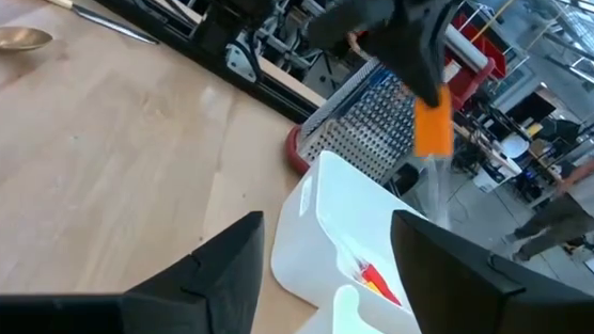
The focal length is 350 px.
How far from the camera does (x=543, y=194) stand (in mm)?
4774

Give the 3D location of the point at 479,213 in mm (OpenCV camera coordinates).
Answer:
(2151, 556, 4110)

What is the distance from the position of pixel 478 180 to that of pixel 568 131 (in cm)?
169.7

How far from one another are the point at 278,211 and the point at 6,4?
0.35m

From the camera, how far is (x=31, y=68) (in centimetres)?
30.8

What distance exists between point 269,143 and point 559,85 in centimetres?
565.4

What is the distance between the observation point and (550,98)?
461.8 cm

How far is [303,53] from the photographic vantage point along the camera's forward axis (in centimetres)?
214.2

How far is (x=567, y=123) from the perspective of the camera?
4.67 meters

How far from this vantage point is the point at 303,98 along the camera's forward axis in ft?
2.06

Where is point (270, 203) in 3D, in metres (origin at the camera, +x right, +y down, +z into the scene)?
(-0.030, 0.041, 0.394)

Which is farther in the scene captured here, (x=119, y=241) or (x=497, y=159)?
(x=497, y=159)

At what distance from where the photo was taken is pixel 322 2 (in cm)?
197.7

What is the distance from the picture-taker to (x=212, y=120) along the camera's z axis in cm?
43.4

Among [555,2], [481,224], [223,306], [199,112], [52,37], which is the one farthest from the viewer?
[555,2]

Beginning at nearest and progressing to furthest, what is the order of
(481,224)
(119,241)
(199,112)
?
(119,241) → (199,112) → (481,224)

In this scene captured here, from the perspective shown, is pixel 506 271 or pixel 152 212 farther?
pixel 152 212

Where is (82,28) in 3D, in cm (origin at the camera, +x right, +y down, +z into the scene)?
(-24.9, -16.1, 39.5)

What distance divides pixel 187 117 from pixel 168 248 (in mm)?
182

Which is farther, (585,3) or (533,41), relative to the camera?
(533,41)

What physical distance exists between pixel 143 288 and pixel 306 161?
40.6 centimetres

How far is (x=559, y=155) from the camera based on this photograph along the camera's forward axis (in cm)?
470.3

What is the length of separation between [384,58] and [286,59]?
194.0 centimetres
